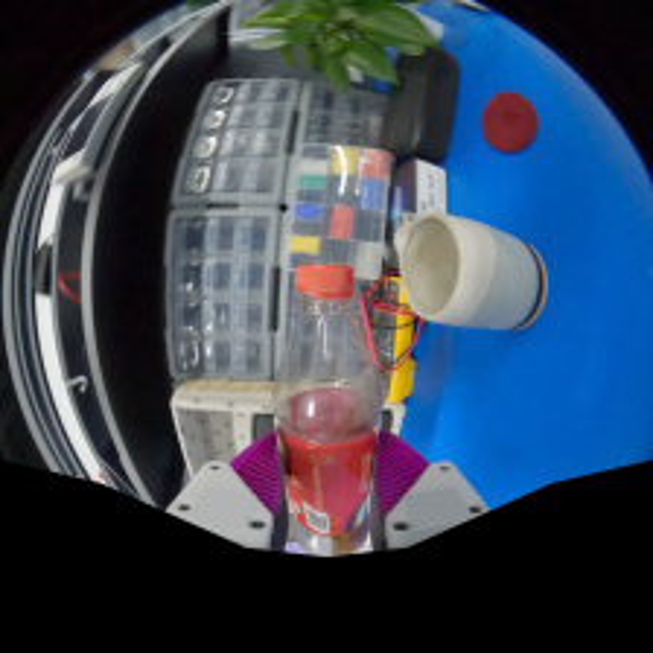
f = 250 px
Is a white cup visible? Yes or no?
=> yes
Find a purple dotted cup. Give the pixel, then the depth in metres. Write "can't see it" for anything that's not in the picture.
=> can't see it
